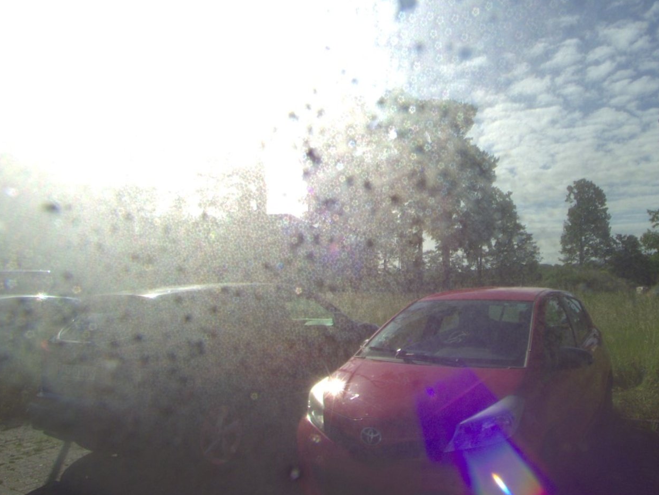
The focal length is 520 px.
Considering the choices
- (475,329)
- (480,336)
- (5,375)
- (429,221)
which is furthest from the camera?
(429,221)

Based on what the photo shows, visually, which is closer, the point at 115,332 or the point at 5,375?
the point at 115,332

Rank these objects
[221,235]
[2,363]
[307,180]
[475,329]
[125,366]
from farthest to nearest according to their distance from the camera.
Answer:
[221,235] → [307,180] → [2,363] → [475,329] → [125,366]

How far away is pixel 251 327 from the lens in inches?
217

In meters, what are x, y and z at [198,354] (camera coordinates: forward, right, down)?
(4.25, -1.04, 0.83)

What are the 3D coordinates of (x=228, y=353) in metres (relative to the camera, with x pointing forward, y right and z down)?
(4.51, -0.86, 0.87)

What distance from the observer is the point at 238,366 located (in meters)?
4.52

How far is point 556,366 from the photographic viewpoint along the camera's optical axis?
11.3 ft

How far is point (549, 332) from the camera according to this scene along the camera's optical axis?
3.62 m

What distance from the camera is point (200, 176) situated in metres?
73.3

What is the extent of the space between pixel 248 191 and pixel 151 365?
2586 inches

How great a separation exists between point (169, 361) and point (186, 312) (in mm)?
457

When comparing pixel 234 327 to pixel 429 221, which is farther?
pixel 429 221

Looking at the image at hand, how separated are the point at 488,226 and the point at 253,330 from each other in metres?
44.8

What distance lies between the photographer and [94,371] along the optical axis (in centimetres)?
408

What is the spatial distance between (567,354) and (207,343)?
9.27ft

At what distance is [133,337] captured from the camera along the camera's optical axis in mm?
4186

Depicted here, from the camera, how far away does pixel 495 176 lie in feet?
164

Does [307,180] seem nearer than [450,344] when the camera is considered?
No

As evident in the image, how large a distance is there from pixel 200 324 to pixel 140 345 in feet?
1.61

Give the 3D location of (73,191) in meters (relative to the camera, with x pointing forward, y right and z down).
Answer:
(70.51, -32.62, -6.69)

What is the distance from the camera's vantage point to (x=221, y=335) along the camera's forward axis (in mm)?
4474

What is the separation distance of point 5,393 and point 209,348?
468 centimetres
